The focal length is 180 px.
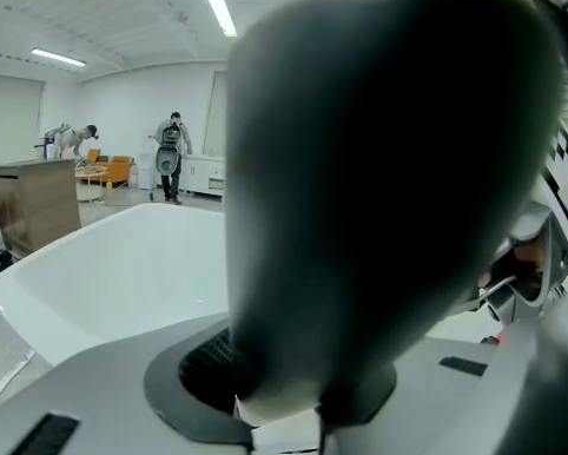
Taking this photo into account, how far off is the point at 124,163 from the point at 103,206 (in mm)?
1574

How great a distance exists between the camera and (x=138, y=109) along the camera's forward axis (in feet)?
8.68

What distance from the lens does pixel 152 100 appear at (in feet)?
8.64

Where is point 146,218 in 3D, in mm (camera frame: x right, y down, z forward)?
(-603, -36, 652)

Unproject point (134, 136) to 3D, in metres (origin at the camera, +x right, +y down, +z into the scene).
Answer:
(-3.235, -2.023, 2.851)

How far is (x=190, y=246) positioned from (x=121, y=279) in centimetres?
32.9

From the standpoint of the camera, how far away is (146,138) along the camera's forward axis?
2.72 m

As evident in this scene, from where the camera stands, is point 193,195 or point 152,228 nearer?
point 152,228

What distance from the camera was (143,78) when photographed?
7.859ft

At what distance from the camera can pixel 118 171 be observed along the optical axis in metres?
2.68

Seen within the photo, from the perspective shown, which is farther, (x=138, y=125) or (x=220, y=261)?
(x=138, y=125)

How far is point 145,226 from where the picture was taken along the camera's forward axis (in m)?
0.64

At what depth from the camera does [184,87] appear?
8.645 ft

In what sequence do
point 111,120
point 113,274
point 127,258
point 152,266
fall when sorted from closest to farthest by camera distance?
1. point 113,274
2. point 127,258
3. point 152,266
4. point 111,120

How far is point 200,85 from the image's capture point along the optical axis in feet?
8.74

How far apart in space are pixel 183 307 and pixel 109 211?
2265 mm

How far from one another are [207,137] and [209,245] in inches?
126.67

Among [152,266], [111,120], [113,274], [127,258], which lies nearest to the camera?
[113,274]

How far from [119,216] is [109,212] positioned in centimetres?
213.7

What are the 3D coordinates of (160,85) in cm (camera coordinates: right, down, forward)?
(-246.9, -295.4, 253.5)

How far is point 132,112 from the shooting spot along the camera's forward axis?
264.6cm

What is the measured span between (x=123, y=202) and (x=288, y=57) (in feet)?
10.96

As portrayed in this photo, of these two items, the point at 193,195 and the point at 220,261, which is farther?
the point at 193,195
